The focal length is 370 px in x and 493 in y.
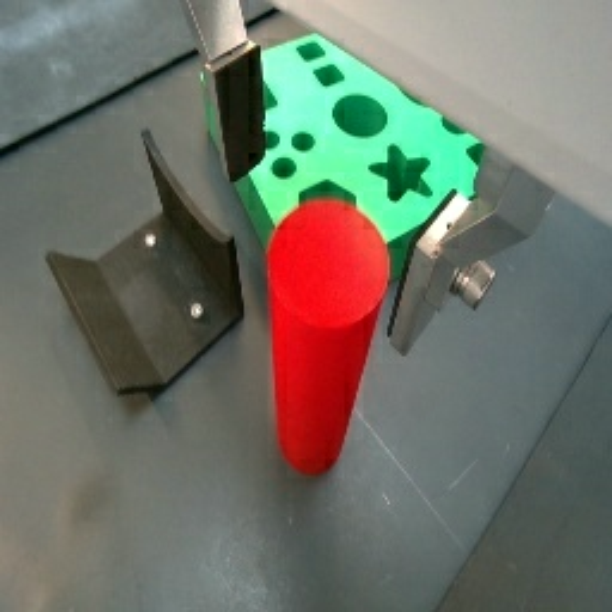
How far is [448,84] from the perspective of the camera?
0.072m

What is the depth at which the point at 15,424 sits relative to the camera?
272 millimetres

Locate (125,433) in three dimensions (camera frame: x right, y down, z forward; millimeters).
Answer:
(-126, 70, 270)

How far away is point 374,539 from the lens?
9.62 inches

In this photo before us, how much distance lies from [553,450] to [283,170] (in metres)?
0.264

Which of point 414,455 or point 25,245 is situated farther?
point 25,245

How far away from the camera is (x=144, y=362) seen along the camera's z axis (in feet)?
0.928

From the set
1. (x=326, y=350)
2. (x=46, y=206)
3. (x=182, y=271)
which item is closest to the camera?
(x=326, y=350)

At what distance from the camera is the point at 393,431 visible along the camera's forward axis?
0.275 m

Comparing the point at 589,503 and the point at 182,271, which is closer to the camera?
the point at 589,503

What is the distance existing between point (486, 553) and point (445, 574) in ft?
0.090

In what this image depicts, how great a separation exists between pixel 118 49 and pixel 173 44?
0.213 feet

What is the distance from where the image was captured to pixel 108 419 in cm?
27.5

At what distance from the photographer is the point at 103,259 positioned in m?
0.329

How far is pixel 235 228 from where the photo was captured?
35.6cm

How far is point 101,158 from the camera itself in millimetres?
394

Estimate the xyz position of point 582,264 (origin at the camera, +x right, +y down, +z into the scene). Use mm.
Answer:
(266, -29, 347)

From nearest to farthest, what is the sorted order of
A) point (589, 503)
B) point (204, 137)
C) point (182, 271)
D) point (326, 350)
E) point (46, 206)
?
point (326, 350) → point (589, 503) → point (182, 271) → point (46, 206) → point (204, 137)

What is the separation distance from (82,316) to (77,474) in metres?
0.083

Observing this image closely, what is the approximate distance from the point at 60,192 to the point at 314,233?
0.333m

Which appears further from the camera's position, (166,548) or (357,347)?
(166,548)

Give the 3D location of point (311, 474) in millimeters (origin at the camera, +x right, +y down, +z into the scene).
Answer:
(9, 88, 259)

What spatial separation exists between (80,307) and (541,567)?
32.5cm
